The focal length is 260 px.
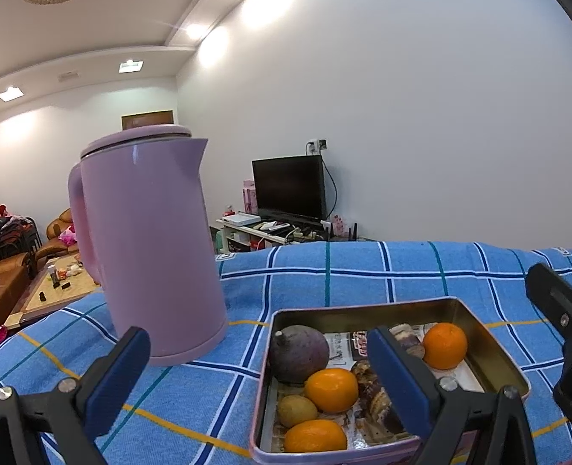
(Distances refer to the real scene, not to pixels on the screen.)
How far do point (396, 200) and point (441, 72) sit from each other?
79.6 centimetres

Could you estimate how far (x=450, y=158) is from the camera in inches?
43.58

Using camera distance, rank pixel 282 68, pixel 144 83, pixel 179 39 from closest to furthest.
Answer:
pixel 282 68 → pixel 179 39 → pixel 144 83

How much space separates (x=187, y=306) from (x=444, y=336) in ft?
0.786

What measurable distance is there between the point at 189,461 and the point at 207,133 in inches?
135.67

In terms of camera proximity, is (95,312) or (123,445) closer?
(123,445)

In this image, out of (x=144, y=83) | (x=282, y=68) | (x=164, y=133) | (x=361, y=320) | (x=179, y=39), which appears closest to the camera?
(x=164, y=133)

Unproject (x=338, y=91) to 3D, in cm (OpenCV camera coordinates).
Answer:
(36.5, -93.1, 153.0)

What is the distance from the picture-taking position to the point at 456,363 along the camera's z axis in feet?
0.580

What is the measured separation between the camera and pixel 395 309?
9.21 inches

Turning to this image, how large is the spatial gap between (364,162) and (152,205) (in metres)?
1.527

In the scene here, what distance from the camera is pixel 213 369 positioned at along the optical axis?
0.215 m

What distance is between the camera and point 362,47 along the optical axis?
1.277 metres

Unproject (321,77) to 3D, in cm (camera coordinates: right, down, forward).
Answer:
(27.2, -108.8, 159.0)

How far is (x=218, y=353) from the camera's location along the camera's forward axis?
0.788ft

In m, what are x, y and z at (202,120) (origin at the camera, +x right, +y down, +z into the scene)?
(-1.059, -1.507, 3.111)

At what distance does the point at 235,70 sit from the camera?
7.638 ft

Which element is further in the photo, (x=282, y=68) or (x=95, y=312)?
(x=282, y=68)

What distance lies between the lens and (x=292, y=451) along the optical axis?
11.2 cm

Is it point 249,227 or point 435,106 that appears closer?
point 435,106

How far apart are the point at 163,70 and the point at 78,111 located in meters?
1.511

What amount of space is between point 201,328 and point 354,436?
175 mm

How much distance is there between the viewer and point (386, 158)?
55.51 inches
